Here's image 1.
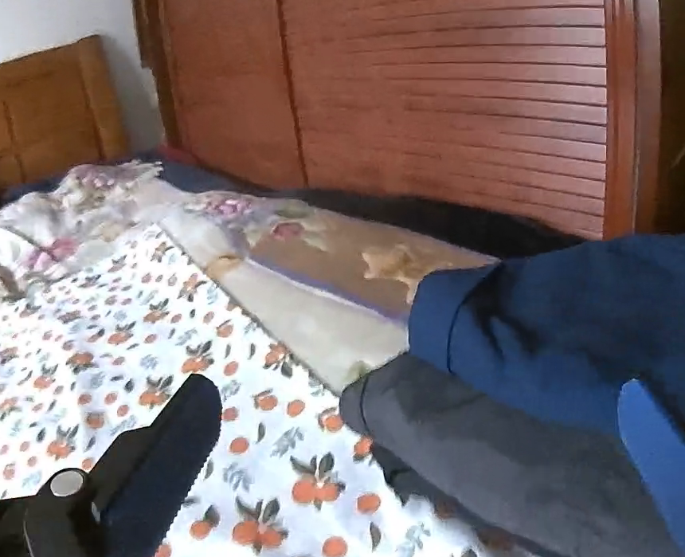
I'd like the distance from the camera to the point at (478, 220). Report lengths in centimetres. 69.3 centimetres
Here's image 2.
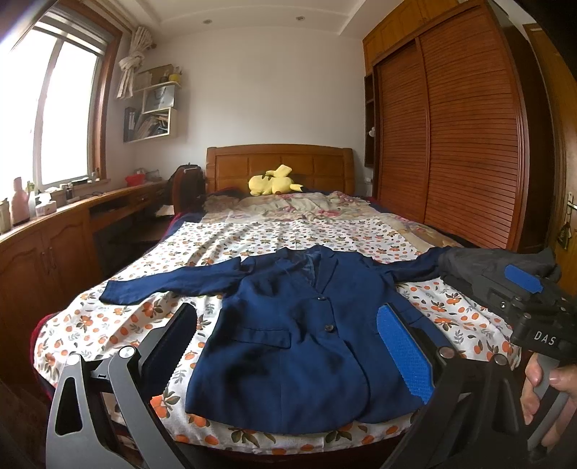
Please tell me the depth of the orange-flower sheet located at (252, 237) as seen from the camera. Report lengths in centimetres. 104.0 centimetres
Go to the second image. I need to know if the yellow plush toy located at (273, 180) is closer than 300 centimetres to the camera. yes
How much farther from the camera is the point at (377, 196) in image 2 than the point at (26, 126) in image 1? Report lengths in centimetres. 44.2 centimetres
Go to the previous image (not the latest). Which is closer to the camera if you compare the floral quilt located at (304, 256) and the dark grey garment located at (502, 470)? the dark grey garment
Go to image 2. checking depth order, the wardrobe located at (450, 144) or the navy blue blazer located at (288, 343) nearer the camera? the navy blue blazer
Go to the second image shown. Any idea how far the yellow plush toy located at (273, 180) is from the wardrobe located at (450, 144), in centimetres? 146.7 centimetres
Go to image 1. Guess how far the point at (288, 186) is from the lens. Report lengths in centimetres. 111.1 centimetres
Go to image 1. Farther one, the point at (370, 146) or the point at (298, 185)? the point at (298, 185)
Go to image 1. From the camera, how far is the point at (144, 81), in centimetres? 180.5 centimetres
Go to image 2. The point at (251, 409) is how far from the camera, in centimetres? 24.8 centimetres
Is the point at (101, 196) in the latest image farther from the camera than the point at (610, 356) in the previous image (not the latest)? yes
